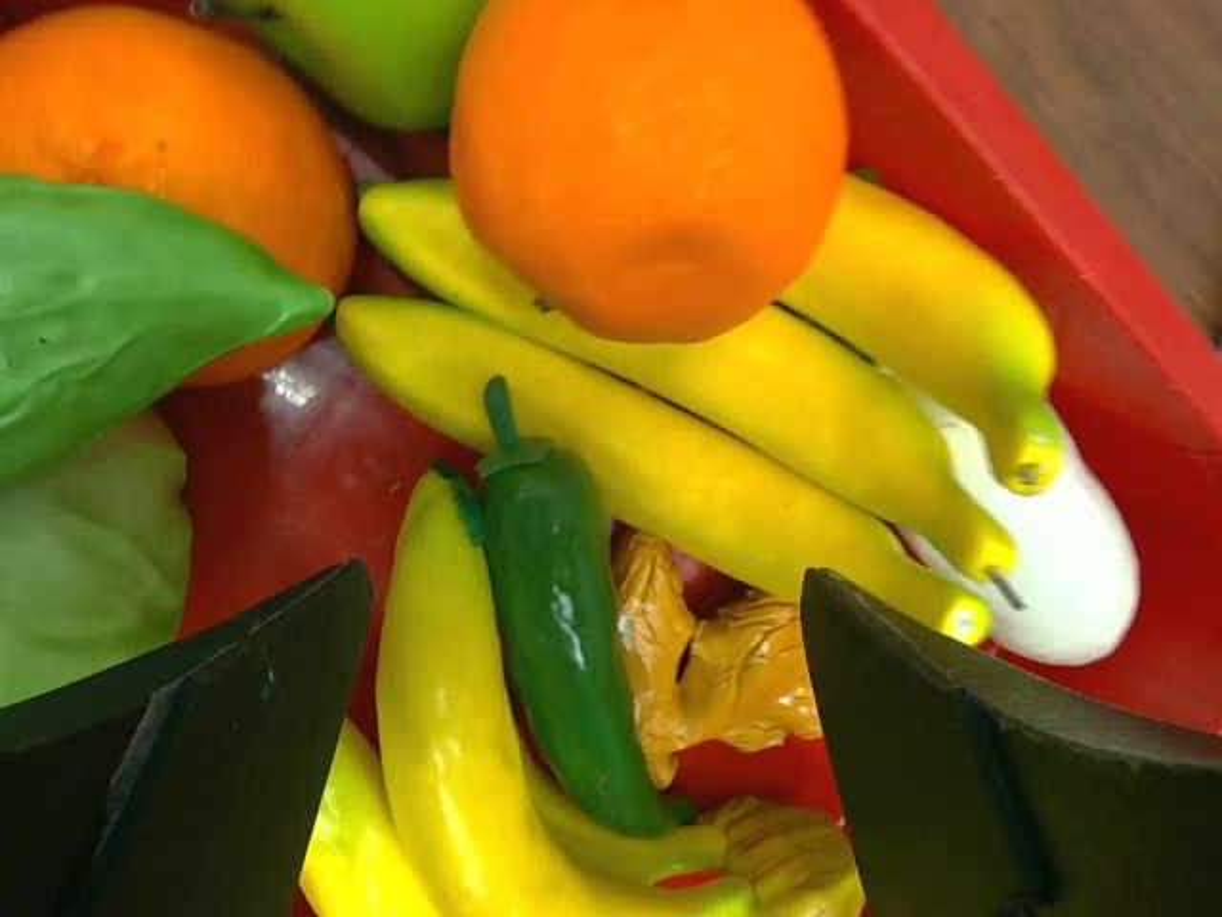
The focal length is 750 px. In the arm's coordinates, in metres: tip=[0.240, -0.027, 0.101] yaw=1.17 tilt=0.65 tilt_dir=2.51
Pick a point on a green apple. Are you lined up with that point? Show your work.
Green apple: at (384, 58)
Where the gripper would land, going straight down: (566, 543)
Gap right in the picture ≈ -0.036 m
Gap up in the picture ≈ 0.104 m
Picture right, in the arm's axes = (cos(yaw), sin(yaw)) = (cos(1.17), sin(1.17)) = (0.390, 0.921)
Picture up, in the arm's axes = (-sin(yaw), cos(yaw)) = (-0.921, 0.390)
Move = gap right × picture right + gap up × picture up = -0.036 × (0.390, 0.921) + 0.104 × (-0.921, 0.390) = (-0.110, 0.007) m
Goal = tip + move = (0.240, -0.027) + (-0.110, 0.007) = (0.130, -0.020) m
Distance to move = √((-0.110)² + 0.007²) = 0.110 m
Lined up (within 0.02 m)? 0.110 ≥ 0.02, so no
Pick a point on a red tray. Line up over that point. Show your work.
Red tray: at (308, 463)
Where the gripper would land, going straight down: (566, 543)
Gap right in the picture ≈ -0.069 m
Gap up in the picture ≈ 0.010 m
Picture right, in the arm's axes = (cos(yaw), sin(yaw)) = (cos(1.17), sin(1.17)) = (0.390, 0.921)
Picture up, in the arm's axes = (-sin(yaw), cos(yaw)) = (-0.921, 0.390)
Move = gap right × picture right + gap up × picture up = -0.069 × (0.390, 0.921) + 0.010 × (-0.921, 0.390) = (-0.036, -0.060) m
Goal = tip + move = (0.240, -0.027) + (-0.036, -0.060) = (0.204, -0.087) m
Distance to move = √((-0.036)² + (-0.060)²) = 0.070 m
Lined up to begin with (within 0.02 m)? 0.070 ≥ 0.02, so no
